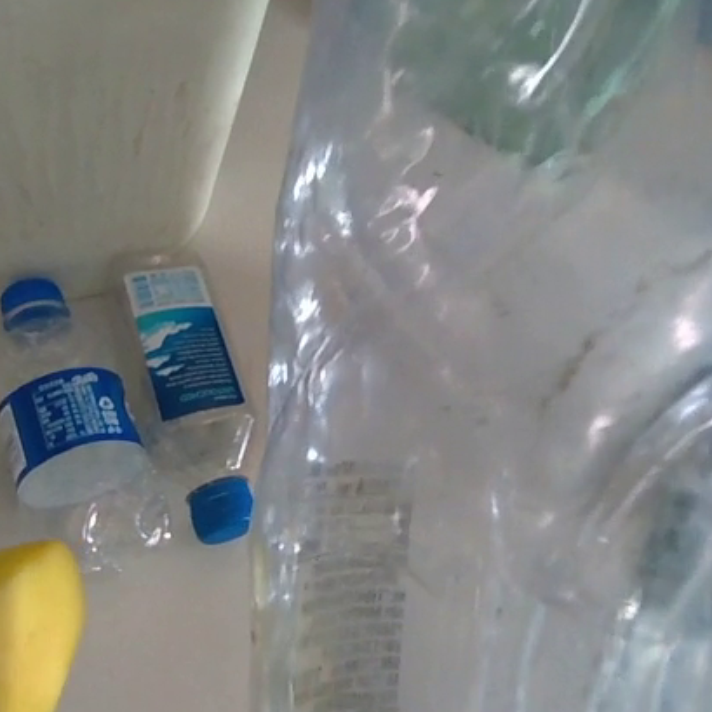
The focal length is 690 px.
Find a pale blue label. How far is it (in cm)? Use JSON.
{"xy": [187, 356], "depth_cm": 34.3}
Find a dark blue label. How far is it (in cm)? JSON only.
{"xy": [73, 408], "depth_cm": 30.6}
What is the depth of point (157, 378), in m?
0.333
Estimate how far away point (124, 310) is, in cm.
37.4
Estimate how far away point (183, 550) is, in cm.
34.3
